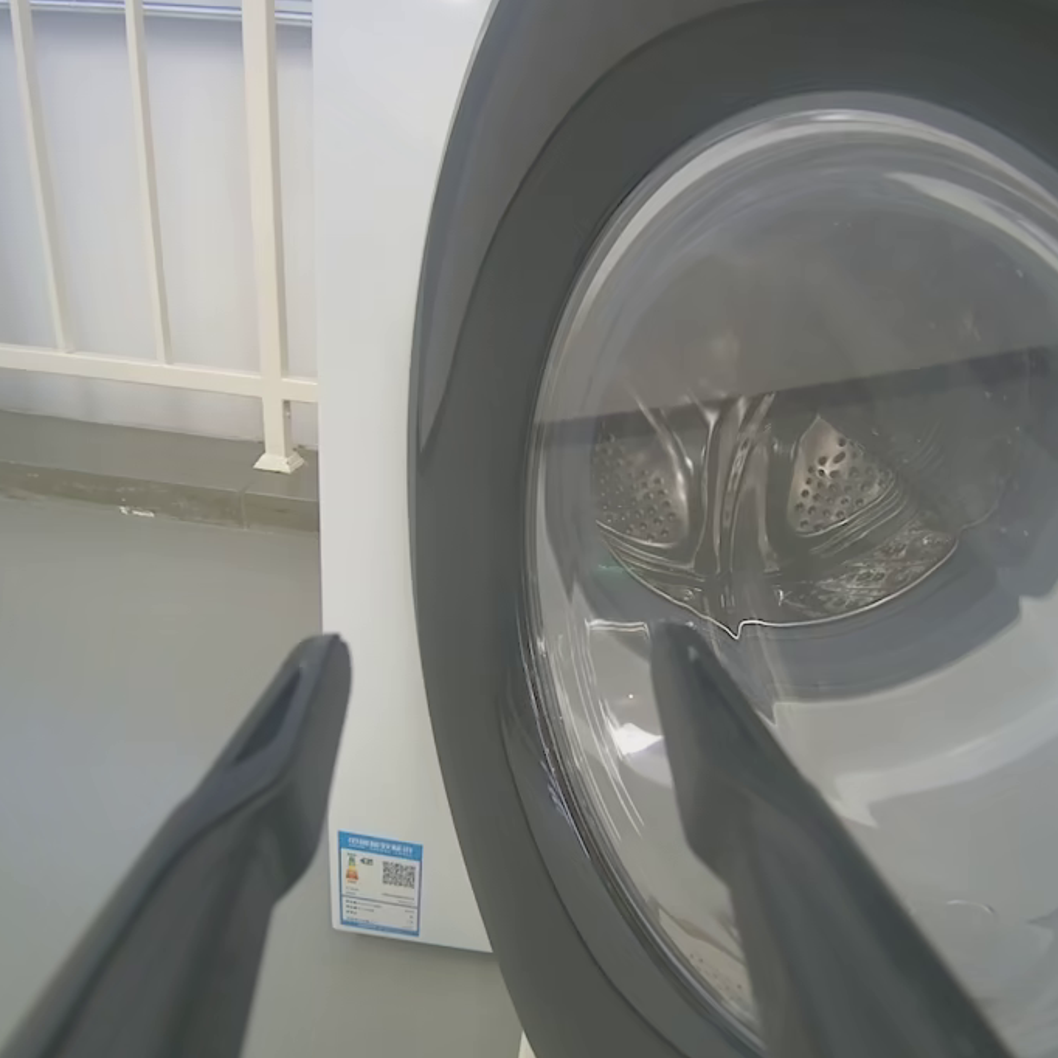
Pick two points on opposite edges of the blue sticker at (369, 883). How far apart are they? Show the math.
Actual size ≈ 6.3 cm
Endpoints: (338, 881), (420, 887)
Apparent size = √((420 − 338)² + (887 − 881)²) = 82 px
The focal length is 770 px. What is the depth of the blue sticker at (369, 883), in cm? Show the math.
Distance = focal length × actual size ÷ apparent size = 770 × 6.3 ÷ 82 = 59.2 cm
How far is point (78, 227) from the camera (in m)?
1.155
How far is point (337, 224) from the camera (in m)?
0.386
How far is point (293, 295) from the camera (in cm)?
113.6
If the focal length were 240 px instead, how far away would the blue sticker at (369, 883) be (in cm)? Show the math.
Distance = focal length × actual size ÷ apparent size = 240 × 6.3 ÷ 82 = 18.4 cm
